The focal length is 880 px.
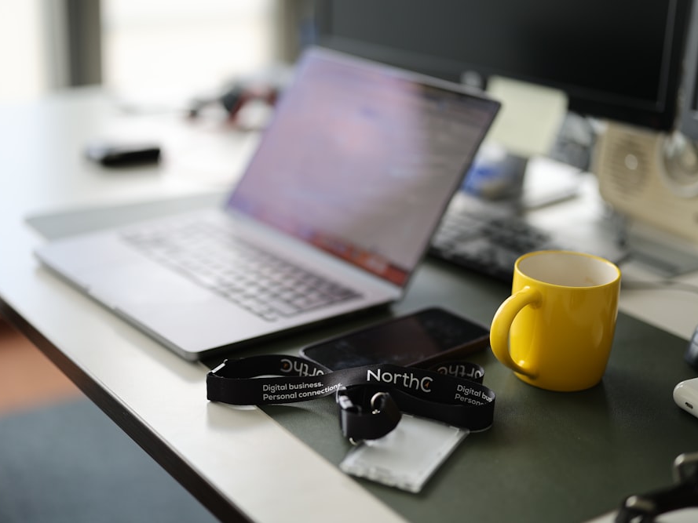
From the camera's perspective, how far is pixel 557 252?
78cm

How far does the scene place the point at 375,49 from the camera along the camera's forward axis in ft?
4.40

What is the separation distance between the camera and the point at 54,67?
2.50 m

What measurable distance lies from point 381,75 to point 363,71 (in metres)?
0.03

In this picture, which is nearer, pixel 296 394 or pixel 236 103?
pixel 296 394

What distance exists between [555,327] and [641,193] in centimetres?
48

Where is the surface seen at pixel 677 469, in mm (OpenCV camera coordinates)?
(215, 136, 570)

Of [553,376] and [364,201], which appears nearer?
[553,376]

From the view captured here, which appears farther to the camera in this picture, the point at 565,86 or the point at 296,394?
the point at 565,86

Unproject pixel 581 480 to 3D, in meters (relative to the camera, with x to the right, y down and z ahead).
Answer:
(0.16, 0.15, 0.62)

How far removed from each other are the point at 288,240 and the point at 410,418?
0.42 meters

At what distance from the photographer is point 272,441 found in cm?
66

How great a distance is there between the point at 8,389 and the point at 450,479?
1.76m

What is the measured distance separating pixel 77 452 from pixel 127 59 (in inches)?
54.8

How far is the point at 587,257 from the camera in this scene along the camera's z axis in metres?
0.78

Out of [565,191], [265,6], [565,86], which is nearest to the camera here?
[565,86]

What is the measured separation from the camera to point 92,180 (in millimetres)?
1329

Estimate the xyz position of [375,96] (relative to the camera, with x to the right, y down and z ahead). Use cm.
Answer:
(3, -19, 103)

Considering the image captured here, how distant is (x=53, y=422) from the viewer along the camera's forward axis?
2000mm

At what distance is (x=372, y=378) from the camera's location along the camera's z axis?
2.31 feet

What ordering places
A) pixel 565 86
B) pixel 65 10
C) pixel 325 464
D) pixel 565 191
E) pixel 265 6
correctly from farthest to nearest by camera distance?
pixel 265 6, pixel 65 10, pixel 565 191, pixel 565 86, pixel 325 464

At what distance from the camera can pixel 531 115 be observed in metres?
1.13

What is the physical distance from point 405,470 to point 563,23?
635 mm
